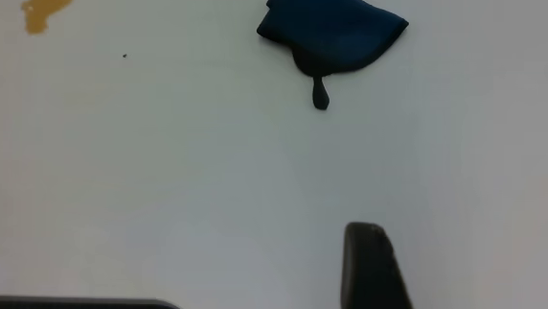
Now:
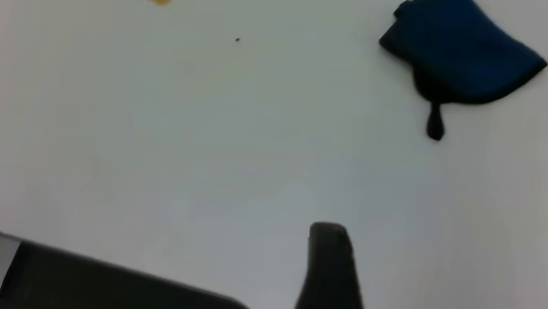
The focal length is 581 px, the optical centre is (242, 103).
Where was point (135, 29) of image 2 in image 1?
[20, 63]
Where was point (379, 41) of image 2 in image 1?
[257, 31]
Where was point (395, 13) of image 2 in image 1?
[267, 4]
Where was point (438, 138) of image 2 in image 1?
[324, 108]
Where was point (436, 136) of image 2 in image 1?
[322, 107]
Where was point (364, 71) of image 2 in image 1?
[249, 61]
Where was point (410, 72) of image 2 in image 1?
[290, 54]
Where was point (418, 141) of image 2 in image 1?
[306, 115]
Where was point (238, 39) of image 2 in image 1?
[124, 56]
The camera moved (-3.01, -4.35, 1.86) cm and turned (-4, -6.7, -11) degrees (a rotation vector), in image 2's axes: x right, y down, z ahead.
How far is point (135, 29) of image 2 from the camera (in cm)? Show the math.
Match in image 1: (20, 63)
Lens distortion: small
With the camera's turn undone = (20, 63) rotated by (4, 6.7, 11) degrees = (108, -10)
Parallax in y = -10 - 29 = -39 px
Pixels from centre = -10 - 103 = -113 px
Depth = (focal length * move down - pixels from centre * move ahead) / parallax = (581 * (-4.35) - (-113) * 1.86) / (-39) = (-2527.35 - (-210.18)) / (-39) = -2317.17 / (-39) = 59.4 cm
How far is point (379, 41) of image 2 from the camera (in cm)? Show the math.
Match in image 1: (257, 31)
Lens distortion: small
With the camera's turn undone = (257, 31) rotated by (4, 6.7, 11) degrees = (343, -1)
Parallax in y = -1 - 41 = -42 px
Pixels from centre = -1 - 103 = -104 px
Depth = (focal length * move down - pixels from centre * move ahead) / parallax = (581 * (-4.35) - (-104) * 1.86) / (-42) = (-2527.35 - (-193.44)) / (-42) = -2333.91 / (-42) = 55.6 cm
